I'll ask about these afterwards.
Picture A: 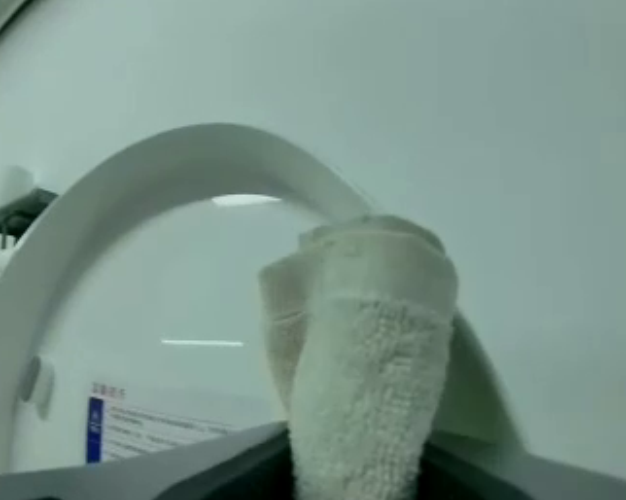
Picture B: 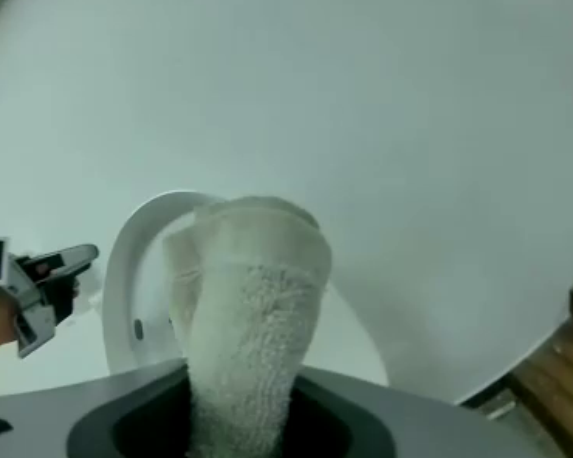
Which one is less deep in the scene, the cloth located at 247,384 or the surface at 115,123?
the cloth located at 247,384
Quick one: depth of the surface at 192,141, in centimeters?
46.4 cm
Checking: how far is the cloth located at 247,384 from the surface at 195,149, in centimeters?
49.3 cm
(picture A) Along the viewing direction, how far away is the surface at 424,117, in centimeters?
30.8 cm
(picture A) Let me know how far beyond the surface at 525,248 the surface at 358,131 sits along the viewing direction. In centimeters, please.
7.7 cm
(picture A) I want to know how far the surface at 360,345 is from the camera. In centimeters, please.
7.6 cm
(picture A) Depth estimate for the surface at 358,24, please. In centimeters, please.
37.6 cm
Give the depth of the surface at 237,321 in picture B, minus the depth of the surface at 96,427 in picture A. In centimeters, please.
-8.7 cm
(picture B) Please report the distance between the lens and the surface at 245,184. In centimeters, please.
46.4 cm
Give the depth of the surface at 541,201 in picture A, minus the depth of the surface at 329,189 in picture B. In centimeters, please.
-21.1 cm
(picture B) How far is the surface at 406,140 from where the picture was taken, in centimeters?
44.7 cm
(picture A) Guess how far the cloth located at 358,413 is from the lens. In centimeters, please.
7.0 cm
